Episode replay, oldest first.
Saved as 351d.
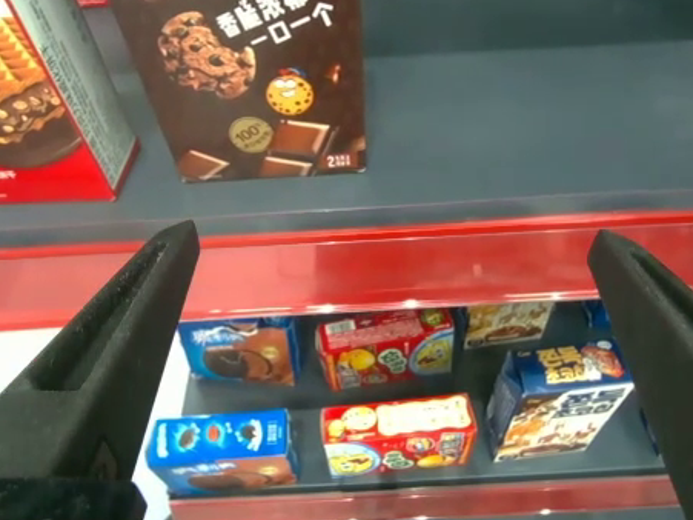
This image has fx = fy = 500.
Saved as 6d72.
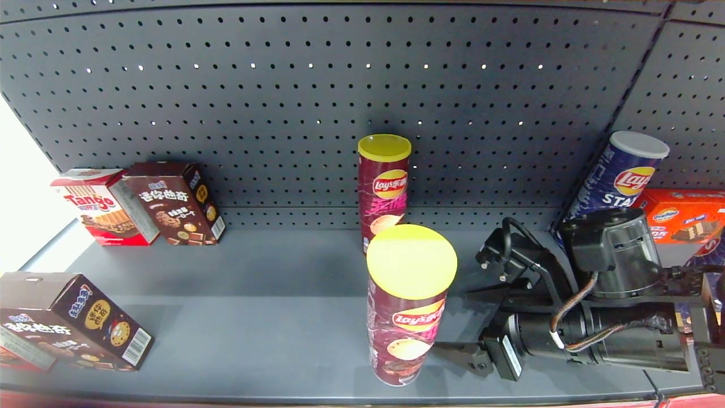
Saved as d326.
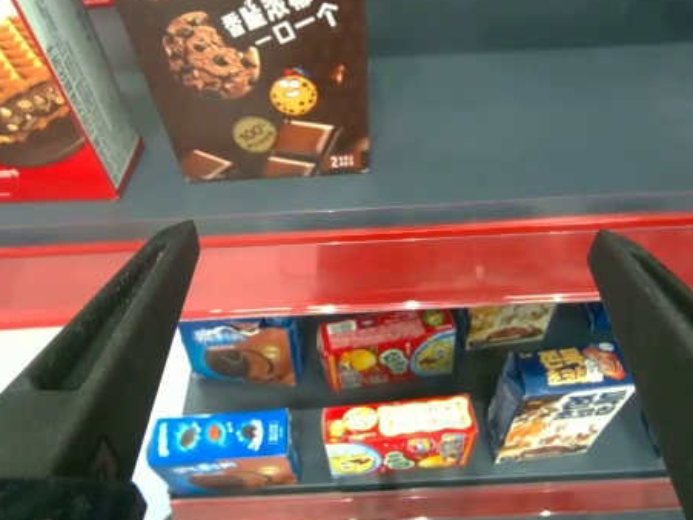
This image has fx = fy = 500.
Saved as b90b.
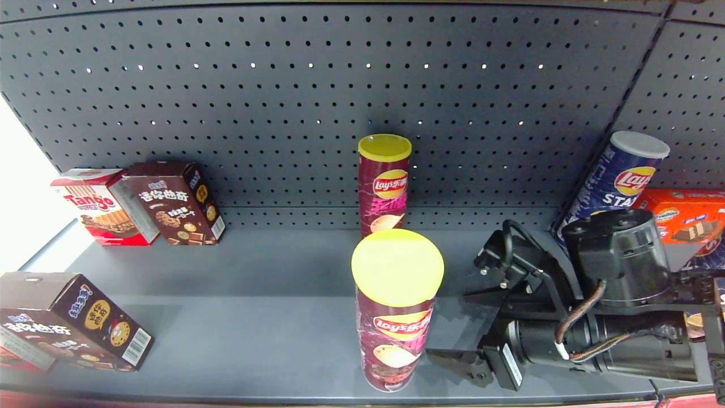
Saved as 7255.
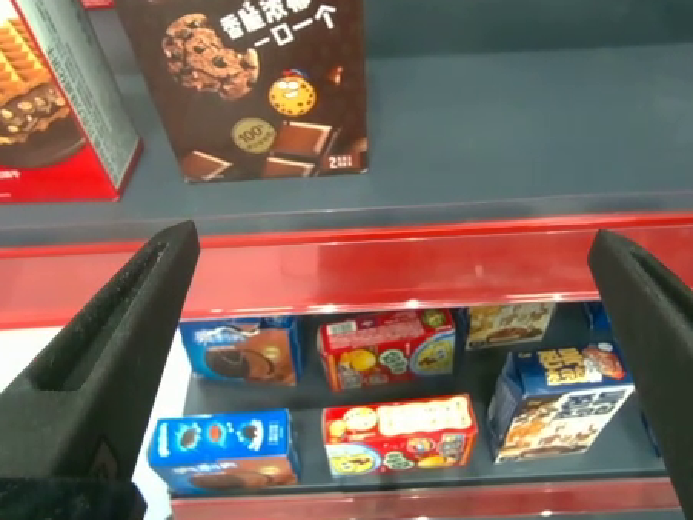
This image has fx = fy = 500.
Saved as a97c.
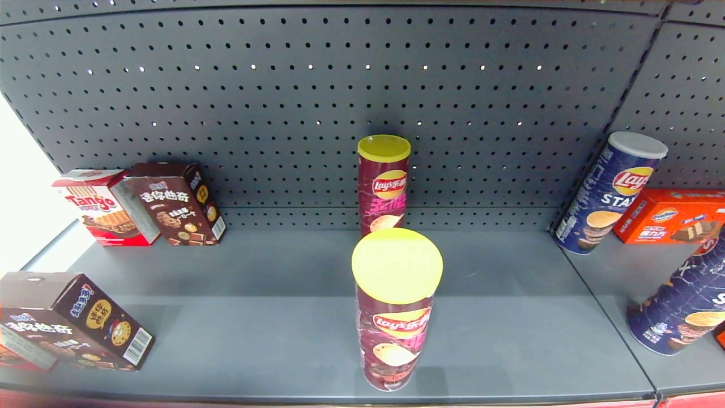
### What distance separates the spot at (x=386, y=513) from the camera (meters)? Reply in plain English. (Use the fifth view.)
I'd estimate 0.492 m.

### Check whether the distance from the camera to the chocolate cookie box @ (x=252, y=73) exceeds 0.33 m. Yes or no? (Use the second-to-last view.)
no

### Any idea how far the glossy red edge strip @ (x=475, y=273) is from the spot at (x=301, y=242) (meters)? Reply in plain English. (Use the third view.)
0.076 m or so.

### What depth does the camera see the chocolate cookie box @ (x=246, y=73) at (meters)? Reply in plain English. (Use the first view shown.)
That's 0.190 m.

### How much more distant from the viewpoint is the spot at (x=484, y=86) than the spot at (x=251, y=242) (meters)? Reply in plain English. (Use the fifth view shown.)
About 0.063 m.

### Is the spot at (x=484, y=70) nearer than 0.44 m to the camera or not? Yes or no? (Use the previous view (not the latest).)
yes

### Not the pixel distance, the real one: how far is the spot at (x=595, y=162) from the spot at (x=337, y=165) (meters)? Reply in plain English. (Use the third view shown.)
~0.121 m

